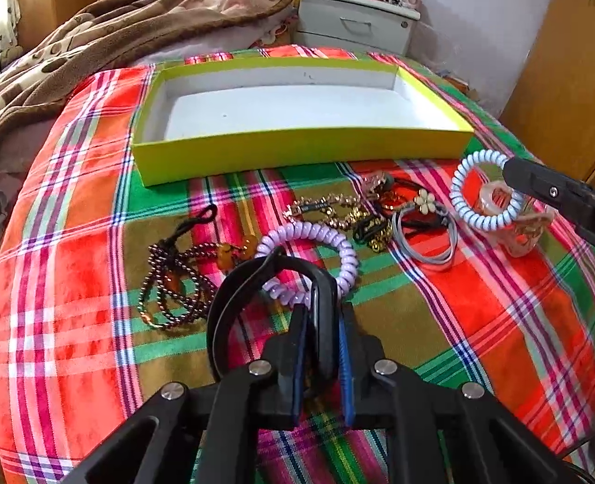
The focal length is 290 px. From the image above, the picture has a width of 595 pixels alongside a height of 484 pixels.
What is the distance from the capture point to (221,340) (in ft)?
0.367

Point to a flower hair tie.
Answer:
(425, 198)

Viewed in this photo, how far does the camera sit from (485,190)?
167mm

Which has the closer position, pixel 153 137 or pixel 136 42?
pixel 153 137

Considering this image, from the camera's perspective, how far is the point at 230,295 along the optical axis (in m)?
0.121

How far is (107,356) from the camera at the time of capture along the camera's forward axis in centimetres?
10.8

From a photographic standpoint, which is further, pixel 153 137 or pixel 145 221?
pixel 153 137

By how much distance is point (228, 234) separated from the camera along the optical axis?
15.9 cm

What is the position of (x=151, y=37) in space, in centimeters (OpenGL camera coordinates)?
(-31.1, 41.3, -41.8)

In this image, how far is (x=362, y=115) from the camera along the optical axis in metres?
0.254

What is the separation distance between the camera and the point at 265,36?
70.6cm

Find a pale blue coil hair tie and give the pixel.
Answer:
(486, 188)

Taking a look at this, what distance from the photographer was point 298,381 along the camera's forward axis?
7.2 centimetres

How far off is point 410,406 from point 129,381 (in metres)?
0.117

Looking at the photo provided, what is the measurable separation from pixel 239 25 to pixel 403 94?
515 mm

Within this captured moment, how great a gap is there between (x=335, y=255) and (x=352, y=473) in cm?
11.4

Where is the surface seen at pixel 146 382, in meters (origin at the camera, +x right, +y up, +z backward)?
(-0.069, -0.063, -0.105)

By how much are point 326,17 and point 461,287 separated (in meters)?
0.946

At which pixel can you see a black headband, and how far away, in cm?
(227, 298), 12.0 cm

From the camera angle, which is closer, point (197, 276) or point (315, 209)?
point (197, 276)
